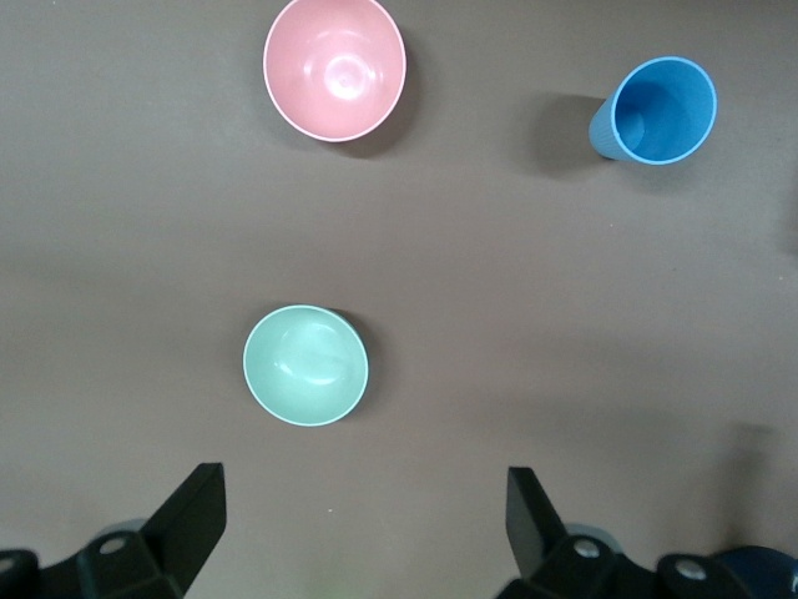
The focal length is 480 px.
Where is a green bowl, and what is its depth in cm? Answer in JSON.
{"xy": [306, 361], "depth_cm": 55.9}
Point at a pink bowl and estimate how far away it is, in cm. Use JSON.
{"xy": [333, 55], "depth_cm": 48.7}
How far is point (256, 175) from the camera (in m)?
0.53
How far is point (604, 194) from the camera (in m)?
0.50
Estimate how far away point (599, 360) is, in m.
0.54
